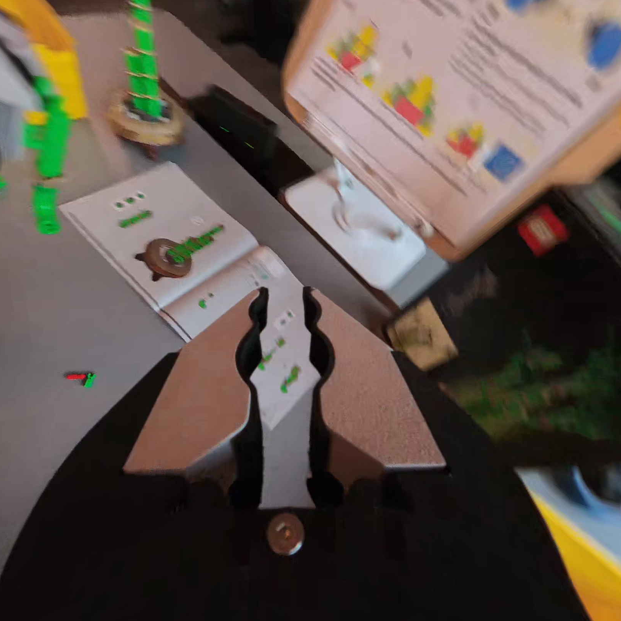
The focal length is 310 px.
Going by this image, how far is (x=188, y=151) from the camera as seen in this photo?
19.61 inches

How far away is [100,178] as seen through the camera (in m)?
0.42

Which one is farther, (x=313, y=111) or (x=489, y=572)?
(x=313, y=111)

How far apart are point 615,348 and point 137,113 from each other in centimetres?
58.3

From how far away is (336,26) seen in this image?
0.36m

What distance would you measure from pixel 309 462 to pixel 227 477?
29.5 cm

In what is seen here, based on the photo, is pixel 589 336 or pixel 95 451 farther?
pixel 589 336

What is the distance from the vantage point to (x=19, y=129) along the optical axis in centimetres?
14.4

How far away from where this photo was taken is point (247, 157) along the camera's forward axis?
53.9 centimetres

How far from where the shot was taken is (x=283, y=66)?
208.5 cm

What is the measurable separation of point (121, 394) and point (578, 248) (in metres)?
0.41

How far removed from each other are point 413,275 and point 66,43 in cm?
58.5

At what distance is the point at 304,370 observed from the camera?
1.275 ft

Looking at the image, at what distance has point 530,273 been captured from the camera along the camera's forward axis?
257 millimetres

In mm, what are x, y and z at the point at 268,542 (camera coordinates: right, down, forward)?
(-7, 37, 48)

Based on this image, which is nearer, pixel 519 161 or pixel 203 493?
pixel 203 493

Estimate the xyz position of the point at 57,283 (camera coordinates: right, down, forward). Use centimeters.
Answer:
(-29.3, -3.1, 33.7)
